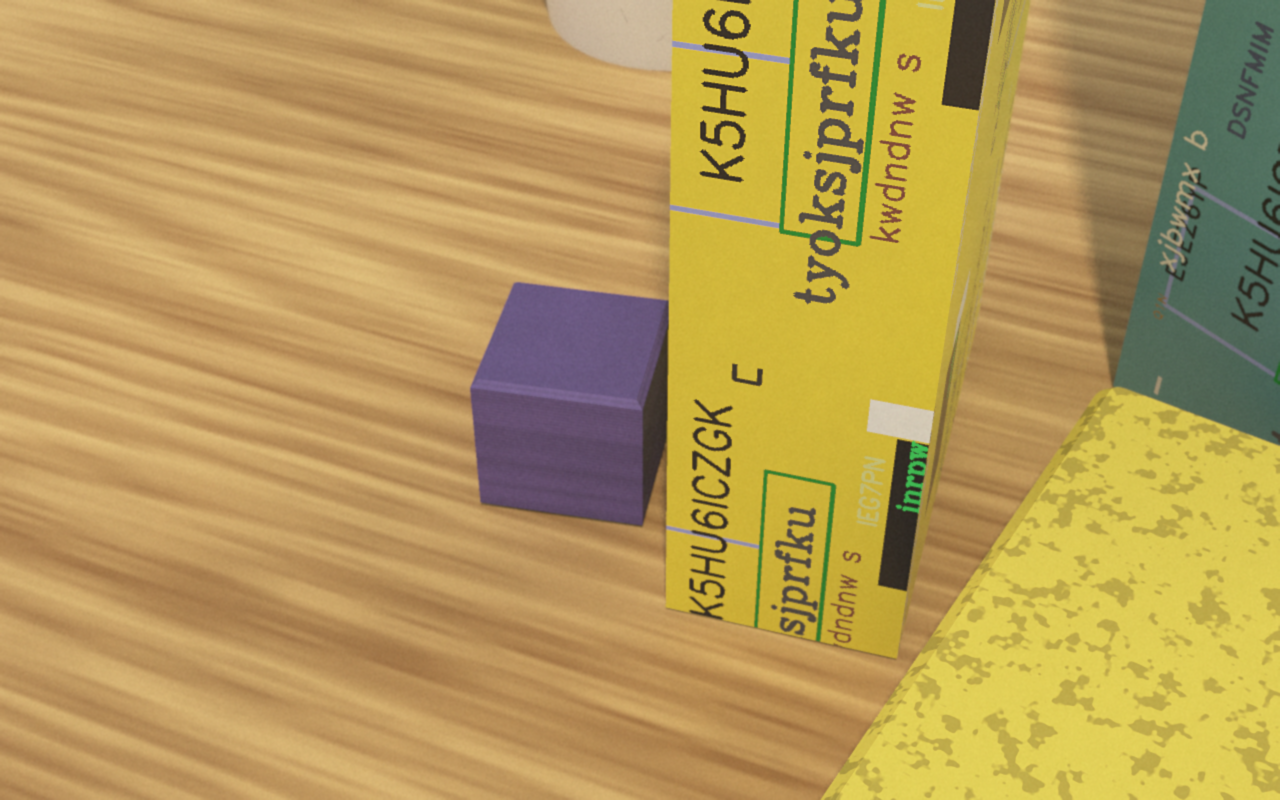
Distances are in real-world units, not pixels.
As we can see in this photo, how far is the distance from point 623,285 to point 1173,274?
0.102 m

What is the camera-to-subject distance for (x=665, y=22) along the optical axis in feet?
1.237

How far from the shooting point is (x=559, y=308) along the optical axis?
278 mm

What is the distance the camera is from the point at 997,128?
0.247 meters

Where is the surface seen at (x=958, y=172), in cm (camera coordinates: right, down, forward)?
(3.7, -2.7, 20.0)

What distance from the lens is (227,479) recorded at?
28.8 centimetres

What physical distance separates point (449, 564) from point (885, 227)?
101 millimetres

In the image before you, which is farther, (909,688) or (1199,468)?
(1199,468)

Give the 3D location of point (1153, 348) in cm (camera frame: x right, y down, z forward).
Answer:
(8.8, -0.9, 29.2)

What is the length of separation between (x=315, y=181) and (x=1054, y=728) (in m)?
0.209

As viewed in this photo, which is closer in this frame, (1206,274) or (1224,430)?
(1224,430)

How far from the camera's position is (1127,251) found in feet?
1.101

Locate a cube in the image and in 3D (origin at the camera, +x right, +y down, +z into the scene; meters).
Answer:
(573, 403), at (-0.010, 0.001, 0.263)

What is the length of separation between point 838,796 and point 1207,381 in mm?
124

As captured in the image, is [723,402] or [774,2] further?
[723,402]

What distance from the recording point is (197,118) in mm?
373

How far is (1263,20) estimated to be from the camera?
247 mm

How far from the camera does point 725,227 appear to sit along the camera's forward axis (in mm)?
215
